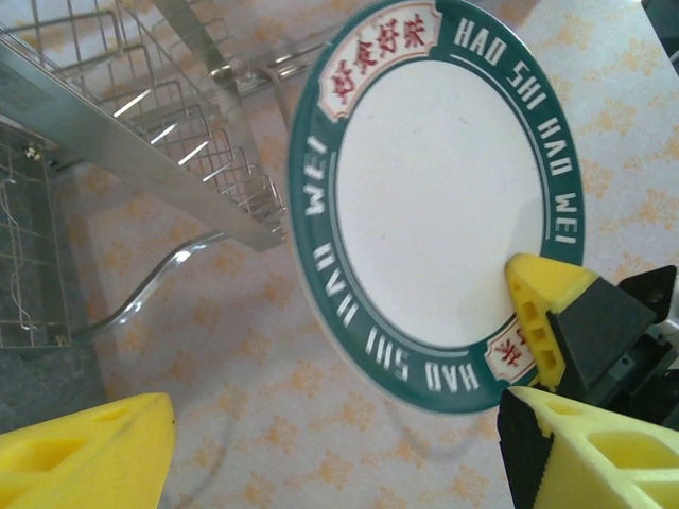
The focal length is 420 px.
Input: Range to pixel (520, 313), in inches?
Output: About 8.2 inches
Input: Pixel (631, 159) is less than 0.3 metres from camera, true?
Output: No
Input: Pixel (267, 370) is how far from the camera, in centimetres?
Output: About 65.3 centimetres
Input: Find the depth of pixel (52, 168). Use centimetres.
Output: About 71.4 centimetres
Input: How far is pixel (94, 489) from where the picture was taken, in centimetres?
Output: About 6.4 centimetres
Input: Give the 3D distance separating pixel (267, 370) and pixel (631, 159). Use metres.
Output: About 0.615 metres
